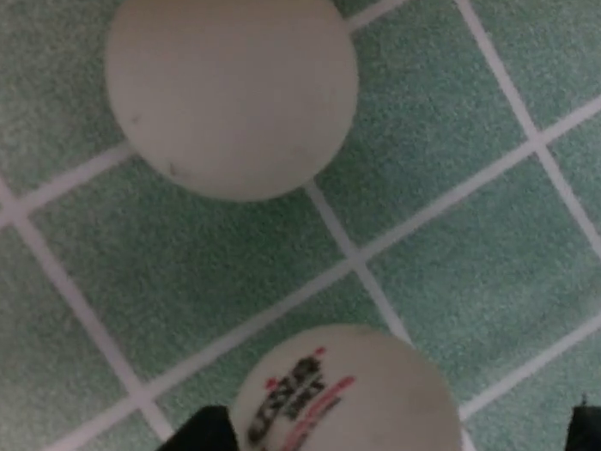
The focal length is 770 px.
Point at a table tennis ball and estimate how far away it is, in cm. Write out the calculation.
Position in the image: (229, 48)
Opposite edges: (106, 76), (356, 76)
Span in pixels = 356 - 106 = 250 px
Real span ≈ 3.9 cm
Depth = focal length × real span / span in pixels = 770 × 3.9 / 250 = 12.0 cm
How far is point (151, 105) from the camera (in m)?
0.117
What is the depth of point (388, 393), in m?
0.125
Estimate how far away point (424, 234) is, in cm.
16.0
